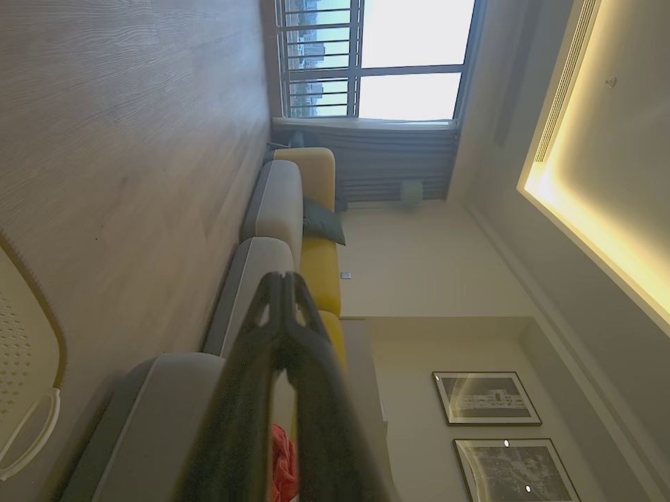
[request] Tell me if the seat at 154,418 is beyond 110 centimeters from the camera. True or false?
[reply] False.
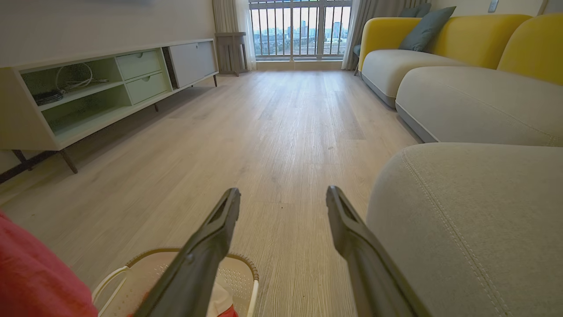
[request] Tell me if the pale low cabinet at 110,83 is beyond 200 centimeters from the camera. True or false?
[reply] False.
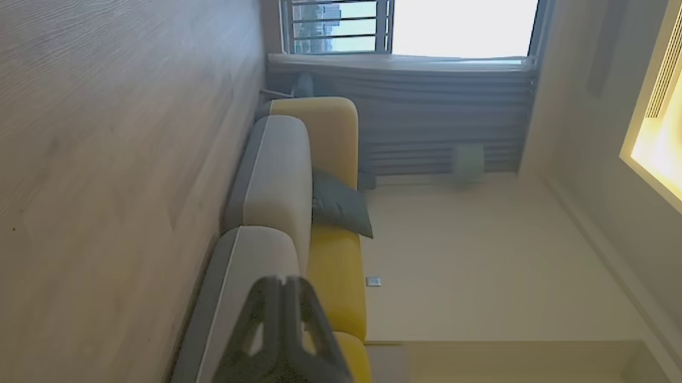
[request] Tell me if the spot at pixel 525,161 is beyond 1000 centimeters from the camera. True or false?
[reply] False.
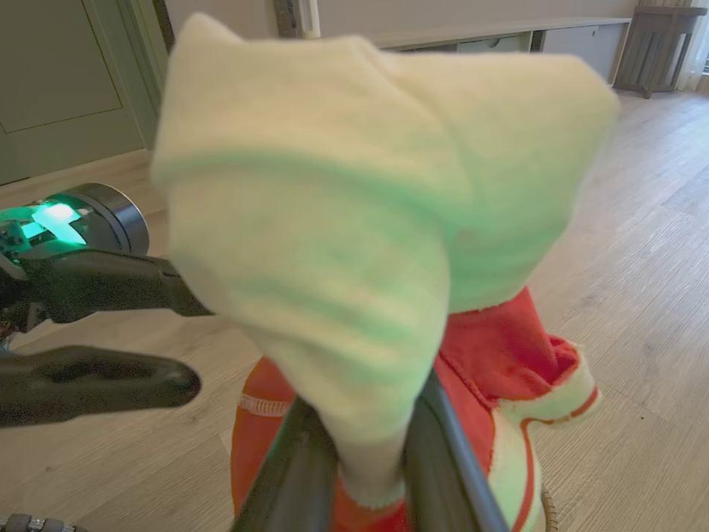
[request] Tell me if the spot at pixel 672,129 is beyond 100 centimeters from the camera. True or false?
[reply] True.
